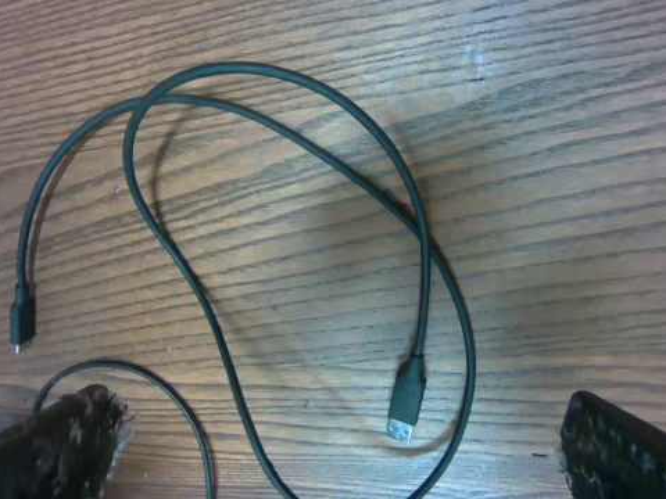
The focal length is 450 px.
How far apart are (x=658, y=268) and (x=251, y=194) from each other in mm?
179

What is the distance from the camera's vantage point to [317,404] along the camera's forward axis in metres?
0.232

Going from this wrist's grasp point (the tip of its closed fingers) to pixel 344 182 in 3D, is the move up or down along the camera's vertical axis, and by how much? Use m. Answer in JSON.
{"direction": "up", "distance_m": 0.064}

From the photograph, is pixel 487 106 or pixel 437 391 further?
pixel 437 391

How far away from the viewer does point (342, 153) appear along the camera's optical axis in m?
0.199

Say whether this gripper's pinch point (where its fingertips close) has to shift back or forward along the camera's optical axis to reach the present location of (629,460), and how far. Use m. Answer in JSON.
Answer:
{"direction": "back", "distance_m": 0.023}

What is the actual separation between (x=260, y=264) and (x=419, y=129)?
0.098 m

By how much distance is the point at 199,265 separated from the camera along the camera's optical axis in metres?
0.228

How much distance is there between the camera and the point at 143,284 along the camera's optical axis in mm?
239

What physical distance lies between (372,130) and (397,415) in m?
0.134

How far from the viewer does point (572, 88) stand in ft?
0.566

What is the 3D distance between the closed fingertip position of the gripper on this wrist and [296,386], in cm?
14.4

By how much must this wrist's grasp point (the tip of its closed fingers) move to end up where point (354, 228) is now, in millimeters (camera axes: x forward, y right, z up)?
(111, 7, 44)

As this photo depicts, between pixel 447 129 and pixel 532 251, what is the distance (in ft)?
0.208

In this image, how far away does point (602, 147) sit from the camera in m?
0.175

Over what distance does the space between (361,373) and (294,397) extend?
3.9cm

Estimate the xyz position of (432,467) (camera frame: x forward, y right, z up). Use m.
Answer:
(0.226, 0.050, -0.110)

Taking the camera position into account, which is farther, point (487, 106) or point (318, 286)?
point (318, 286)

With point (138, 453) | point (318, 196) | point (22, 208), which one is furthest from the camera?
point (138, 453)

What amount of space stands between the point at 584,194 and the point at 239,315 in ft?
0.551

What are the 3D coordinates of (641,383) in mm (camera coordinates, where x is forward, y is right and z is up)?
(192, 136, -59)

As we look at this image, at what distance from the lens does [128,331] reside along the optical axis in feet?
0.813

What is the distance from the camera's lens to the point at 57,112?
226 millimetres

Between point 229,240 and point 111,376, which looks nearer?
point 229,240

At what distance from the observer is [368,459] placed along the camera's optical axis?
233 millimetres

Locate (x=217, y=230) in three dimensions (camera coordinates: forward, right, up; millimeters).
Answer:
(221, -56, 9)

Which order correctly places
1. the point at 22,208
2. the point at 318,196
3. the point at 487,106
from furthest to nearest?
1. the point at 22,208
2. the point at 318,196
3. the point at 487,106
